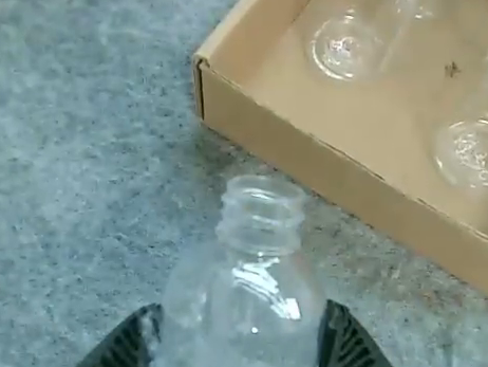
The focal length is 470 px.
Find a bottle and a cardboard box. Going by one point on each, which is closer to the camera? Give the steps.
Bottle: pixel (245, 301), depth ≈ 13.1 cm
Cardboard box: pixel (351, 141), depth ≈ 20.9 cm
Comparison: 13.1 < 20.9
Answer: bottle
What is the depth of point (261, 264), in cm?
13.2
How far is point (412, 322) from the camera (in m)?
0.185
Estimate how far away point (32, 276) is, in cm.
18.1
